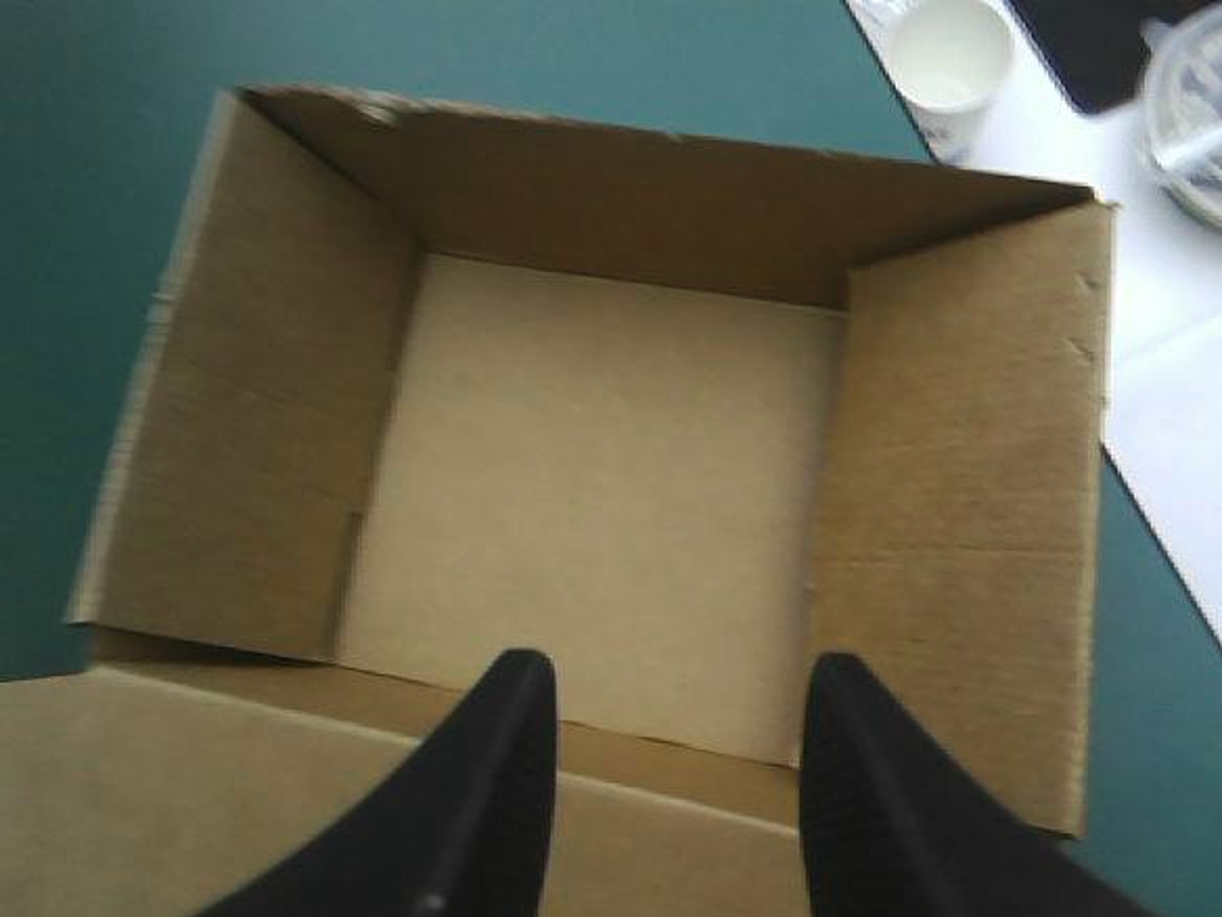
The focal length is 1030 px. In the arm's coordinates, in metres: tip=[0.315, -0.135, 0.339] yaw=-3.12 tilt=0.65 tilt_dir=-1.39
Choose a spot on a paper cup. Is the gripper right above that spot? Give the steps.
Paper cup: at (951, 47)
Going straight down, the gripper lands at: (754, 739)
Offset right in the picture ≈ 0.093 m
Offset up in the picture ≈ 0.315 m
Picture right, in the arm's axes = (cos(yaw), sin(yaw)) = (cos(-3.12), sin(-3.12)) = (-1.000, -0.022)
Picture up, in the arm's axes = (-sin(yaw), cos(yaw)) = (0.022, -1.000)
Move = offset right * picture right + offset up * picture up = 0.093 * (-1.000, -0.022) + 0.315 * (0.022, -1.000) = (-0.086, -0.317) m
Goal = tip + move = (0.315, -0.135) + (-0.086, -0.317) = (0.229, -0.452) m
Length of the move = sqrt((-0.086)^2 + (-0.317)^2) = 0.328 m
Lined up (within 0.02 m)? 0.328 >= 0.02, so no
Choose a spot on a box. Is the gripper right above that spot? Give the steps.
Box: at (685, 417)
Going straight down, the gripper lands at: (754, 739)
Offset right in the picture ≈ -0.026 m
Offset up in the picture ≈ 0.122 m
Picture right, in the arm's axes = (cos(yaw), sin(yaw)) = (cos(-3.12), sin(-3.12)) = (-1.000, -0.022)
Picture up, in the arm's axes = (-sin(yaw), cos(yaw)) = (0.022, -1.000)
Move = offset right * picture right + offset up * picture up = -0.026 * (-1.000, -0.022) + 0.122 * (0.022, -1.000) = (0.029, -0.121) m
Goal = tip + move = (0.315, -0.135) + (0.029, -0.121) = (0.344, -0.256) m
Length of the move = sqrt(0.029^2 + (-0.121)^2) = 0.124 m
Lined up (within 0.02 m)? 0.124 >= 0.02, so no
